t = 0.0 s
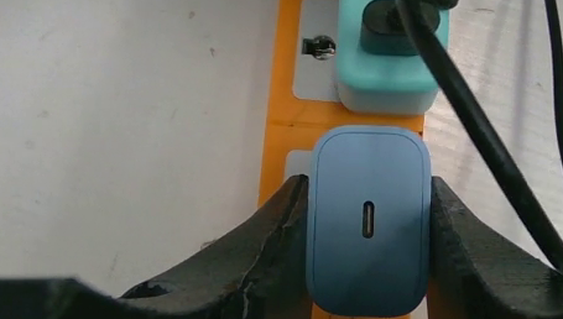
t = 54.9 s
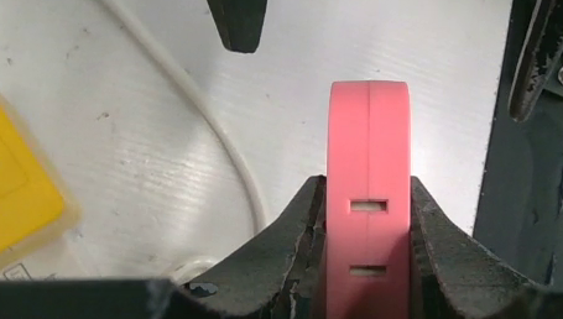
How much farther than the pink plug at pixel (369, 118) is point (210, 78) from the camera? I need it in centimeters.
approximately 18.0 centimeters
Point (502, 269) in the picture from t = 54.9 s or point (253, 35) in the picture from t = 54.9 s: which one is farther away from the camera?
point (253, 35) in the picture from t = 54.9 s
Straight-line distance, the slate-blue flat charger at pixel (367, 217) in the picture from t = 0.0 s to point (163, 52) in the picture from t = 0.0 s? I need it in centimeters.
approximately 13.9 centimeters
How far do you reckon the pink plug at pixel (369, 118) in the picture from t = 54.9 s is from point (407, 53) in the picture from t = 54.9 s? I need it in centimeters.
approximately 23.2 centimeters
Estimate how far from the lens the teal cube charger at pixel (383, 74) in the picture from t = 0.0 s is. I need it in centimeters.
approximately 14.0 centimeters
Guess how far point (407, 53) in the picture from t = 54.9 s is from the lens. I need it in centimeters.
approximately 32.9 centimeters
